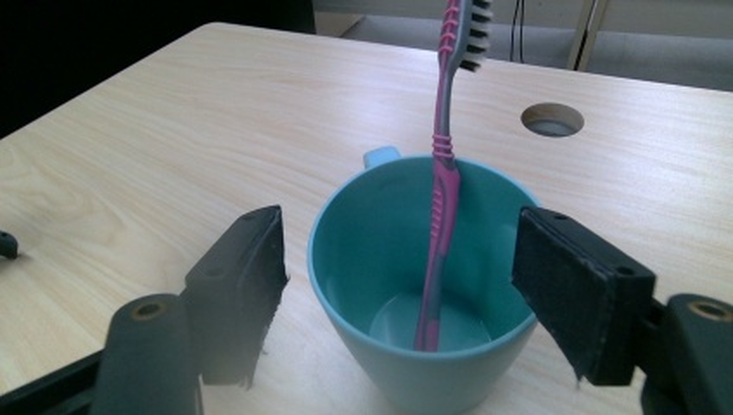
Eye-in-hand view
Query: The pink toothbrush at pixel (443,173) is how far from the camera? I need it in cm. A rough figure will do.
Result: The camera is 15 centimetres from the pink toothbrush at pixel (443,173).
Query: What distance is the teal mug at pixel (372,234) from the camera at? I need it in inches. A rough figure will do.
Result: It's about 7 inches away.
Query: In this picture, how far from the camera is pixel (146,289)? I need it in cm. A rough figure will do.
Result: Maybe 26 centimetres.
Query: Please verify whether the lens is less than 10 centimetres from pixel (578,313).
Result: yes
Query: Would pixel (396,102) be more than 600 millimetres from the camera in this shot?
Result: no
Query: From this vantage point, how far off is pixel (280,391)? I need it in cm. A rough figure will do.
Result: 20 centimetres.
